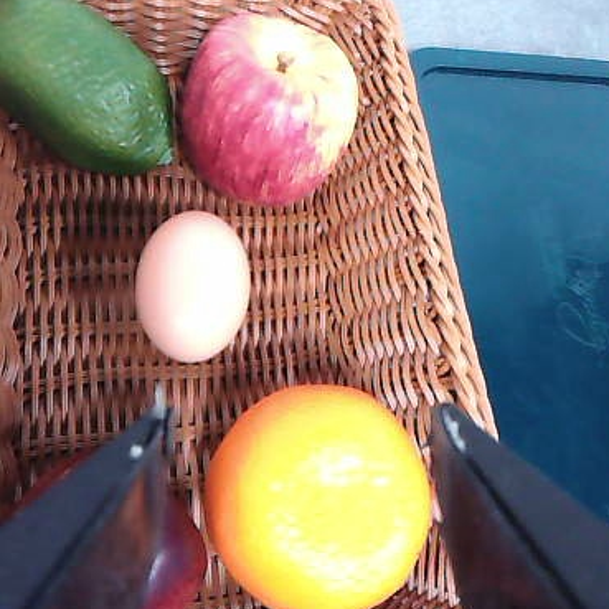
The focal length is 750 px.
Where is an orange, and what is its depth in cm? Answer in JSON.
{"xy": [319, 502], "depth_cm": 23.9}
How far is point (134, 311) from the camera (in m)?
0.305
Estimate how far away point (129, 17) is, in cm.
32.8
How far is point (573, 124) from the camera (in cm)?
43.0
